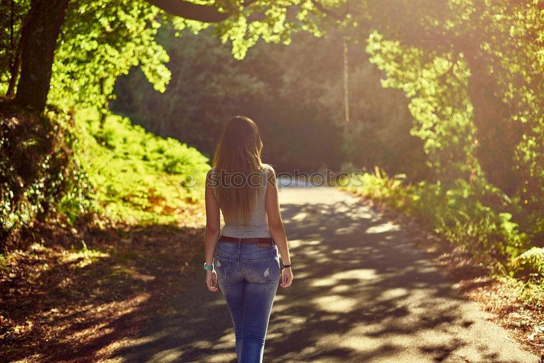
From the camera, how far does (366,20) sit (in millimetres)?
13305

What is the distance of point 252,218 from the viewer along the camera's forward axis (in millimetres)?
3443

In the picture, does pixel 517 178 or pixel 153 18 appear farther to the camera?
pixel 153 18

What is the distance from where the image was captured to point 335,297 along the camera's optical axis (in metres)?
6.69

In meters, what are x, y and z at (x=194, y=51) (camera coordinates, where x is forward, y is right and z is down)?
(32.22, -5.16, -8.65)

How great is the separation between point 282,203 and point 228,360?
488 inches

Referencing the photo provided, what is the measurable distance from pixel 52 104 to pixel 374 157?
23.2 meters

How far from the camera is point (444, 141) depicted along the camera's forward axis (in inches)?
520

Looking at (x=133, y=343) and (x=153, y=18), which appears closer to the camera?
(x=133, y=343)

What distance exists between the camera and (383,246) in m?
9.90

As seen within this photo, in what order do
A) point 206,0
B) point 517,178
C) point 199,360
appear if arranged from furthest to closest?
point 206,0 → point 517,178 → point 199,360

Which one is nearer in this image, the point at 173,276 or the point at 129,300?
the point at 129,300

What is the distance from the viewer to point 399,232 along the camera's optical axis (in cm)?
1154

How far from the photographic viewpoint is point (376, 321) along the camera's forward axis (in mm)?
5703

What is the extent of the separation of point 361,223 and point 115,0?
8089 millimetres

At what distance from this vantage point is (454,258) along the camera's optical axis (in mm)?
8539

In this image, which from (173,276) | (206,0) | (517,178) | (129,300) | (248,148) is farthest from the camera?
(206,0)

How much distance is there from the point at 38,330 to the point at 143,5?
8920 mm

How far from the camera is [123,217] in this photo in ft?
34.8

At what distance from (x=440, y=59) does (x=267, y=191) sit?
1065 cm

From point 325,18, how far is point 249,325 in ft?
44.0

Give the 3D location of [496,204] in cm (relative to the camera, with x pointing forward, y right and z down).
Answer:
(1116, 517, 54)

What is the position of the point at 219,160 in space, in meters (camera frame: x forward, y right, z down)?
(3.47, -0.38, -0.15)
